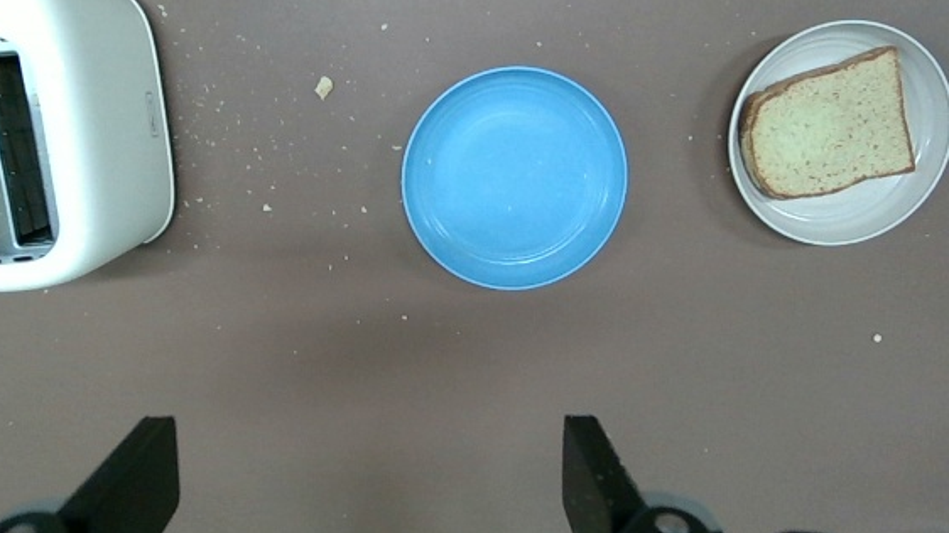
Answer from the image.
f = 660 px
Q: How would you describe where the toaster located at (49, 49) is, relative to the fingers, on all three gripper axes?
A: 226 millimeters left, 126 millimeters up and 268 millimeters forward
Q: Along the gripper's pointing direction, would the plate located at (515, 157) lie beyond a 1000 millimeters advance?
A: no
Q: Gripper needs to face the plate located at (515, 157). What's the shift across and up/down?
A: 100 millimeters right and 48 millimeters up
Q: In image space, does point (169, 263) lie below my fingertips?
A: no
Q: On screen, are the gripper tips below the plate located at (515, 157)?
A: yes
